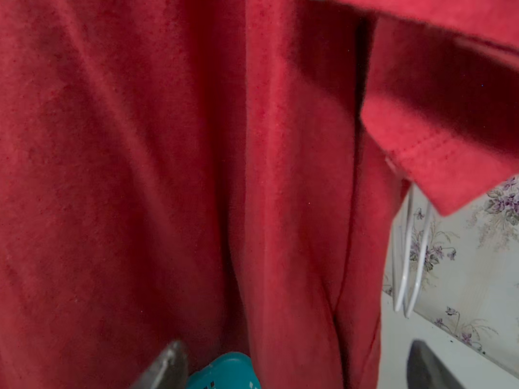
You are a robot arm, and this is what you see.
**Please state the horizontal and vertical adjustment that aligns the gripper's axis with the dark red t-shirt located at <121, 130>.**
left: 9.1 cm, up: 3.1 cm

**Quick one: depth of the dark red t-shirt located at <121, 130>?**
16.8 cm

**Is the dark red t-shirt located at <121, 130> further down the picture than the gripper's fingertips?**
no

